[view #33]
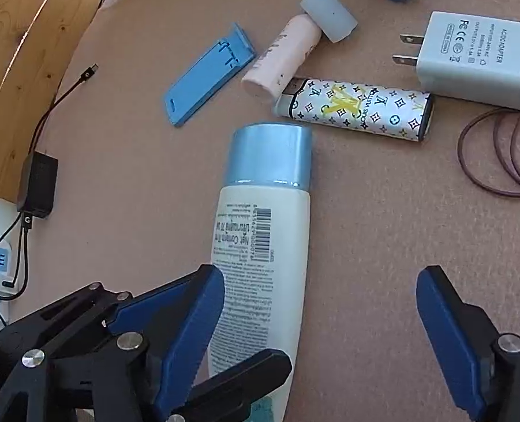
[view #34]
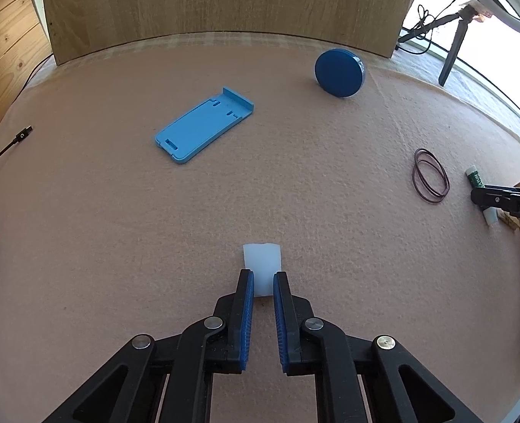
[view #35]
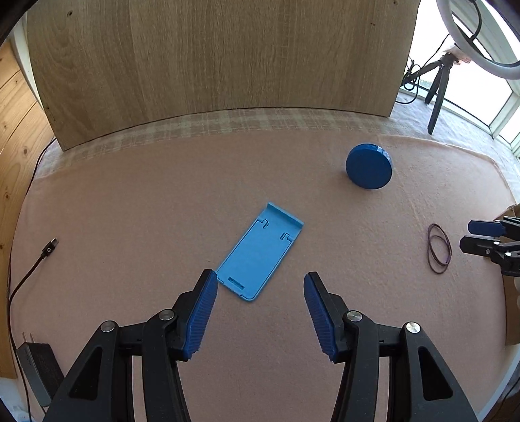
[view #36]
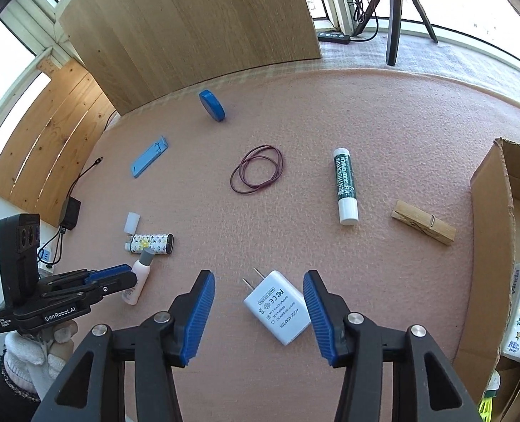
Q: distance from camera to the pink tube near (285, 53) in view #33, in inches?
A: 6.4
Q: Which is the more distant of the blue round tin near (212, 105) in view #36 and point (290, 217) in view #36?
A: blue round tin near (212, 105) in view #36
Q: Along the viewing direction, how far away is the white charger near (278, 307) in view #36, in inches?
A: 5.6
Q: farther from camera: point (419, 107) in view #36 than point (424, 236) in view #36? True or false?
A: true
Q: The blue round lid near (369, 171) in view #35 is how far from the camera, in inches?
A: 7.3
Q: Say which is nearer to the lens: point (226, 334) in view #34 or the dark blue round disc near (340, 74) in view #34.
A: point (226, 334) in view #34
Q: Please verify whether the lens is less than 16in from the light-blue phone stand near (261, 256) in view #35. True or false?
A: true
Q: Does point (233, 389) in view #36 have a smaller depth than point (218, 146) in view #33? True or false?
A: true
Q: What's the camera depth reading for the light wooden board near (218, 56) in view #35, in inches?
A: 7.6
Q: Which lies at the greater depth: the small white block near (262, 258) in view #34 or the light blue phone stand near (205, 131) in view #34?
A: light blue phone stand
